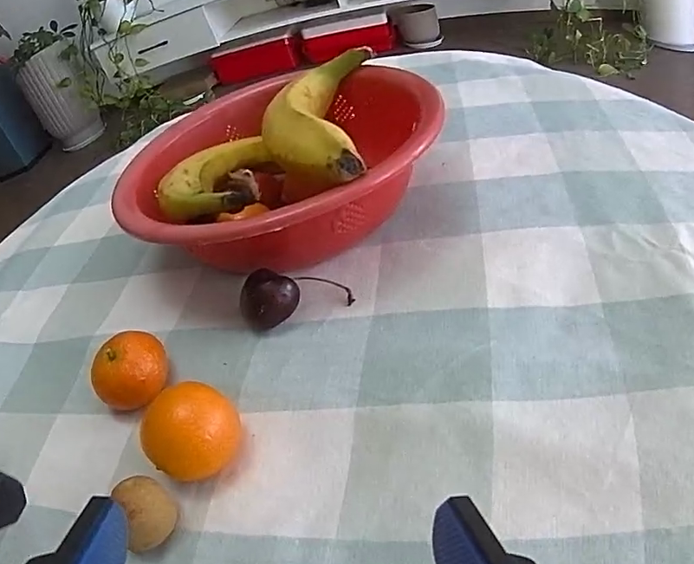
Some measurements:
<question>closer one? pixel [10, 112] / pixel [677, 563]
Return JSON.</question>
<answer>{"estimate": "pixel [677, 563]"}</answer>
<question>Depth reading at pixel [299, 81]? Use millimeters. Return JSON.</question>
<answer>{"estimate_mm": 318}</answer>
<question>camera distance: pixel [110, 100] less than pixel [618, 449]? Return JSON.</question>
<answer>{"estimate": false}</answer>
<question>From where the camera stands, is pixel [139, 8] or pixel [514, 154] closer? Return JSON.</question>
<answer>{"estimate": "pixel [514, 154]"}</answer>
